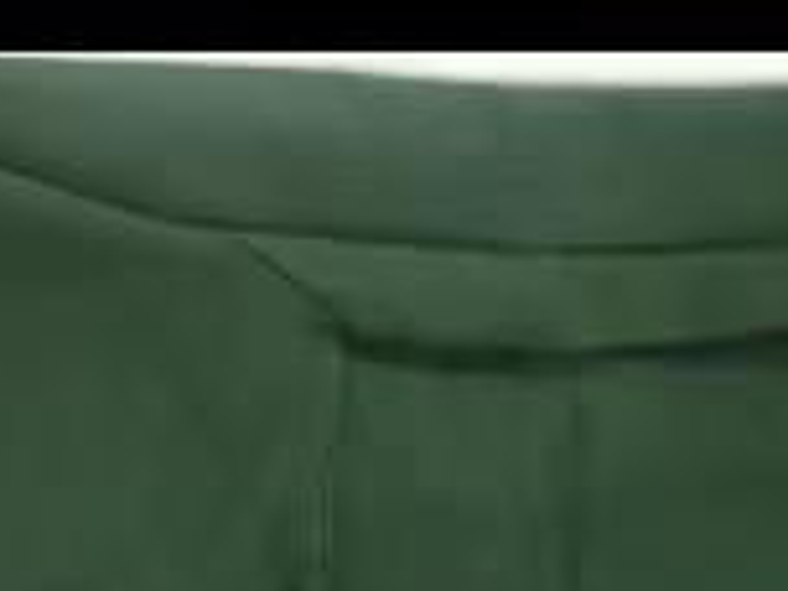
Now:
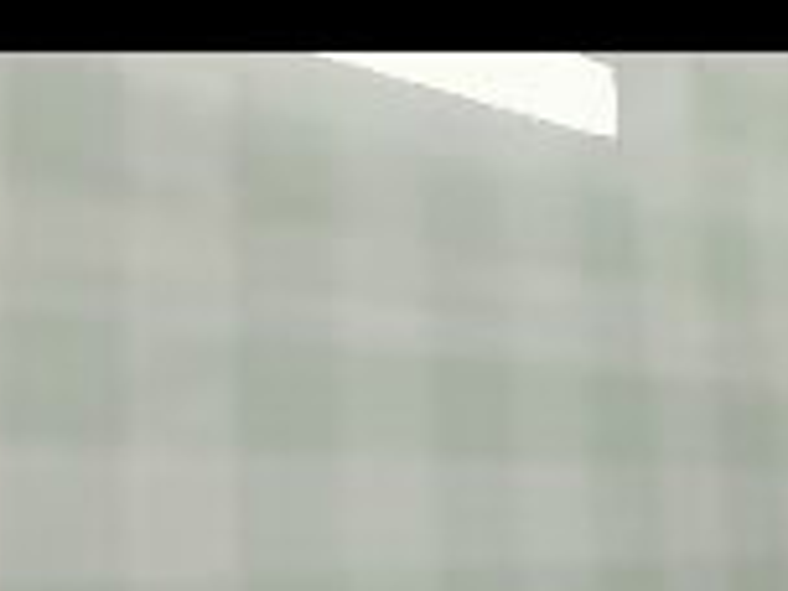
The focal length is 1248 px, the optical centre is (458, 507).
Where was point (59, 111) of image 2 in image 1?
out of view
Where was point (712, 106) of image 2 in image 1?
out of view
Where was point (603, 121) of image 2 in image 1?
out of view
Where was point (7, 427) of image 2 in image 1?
out of view
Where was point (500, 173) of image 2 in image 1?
out of view
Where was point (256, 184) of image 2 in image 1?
out of view
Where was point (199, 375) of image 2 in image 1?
out of view
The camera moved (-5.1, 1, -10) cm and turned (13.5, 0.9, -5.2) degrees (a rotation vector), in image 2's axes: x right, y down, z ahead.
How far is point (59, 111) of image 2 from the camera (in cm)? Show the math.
Same point in image 1: out of view, so can't triangulate
Estimated depth ~ 38.2 cm
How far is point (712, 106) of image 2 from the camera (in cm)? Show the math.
Same point in image 1: out of view, so can't triangulate
Estimated depth ~ 57.3 cm
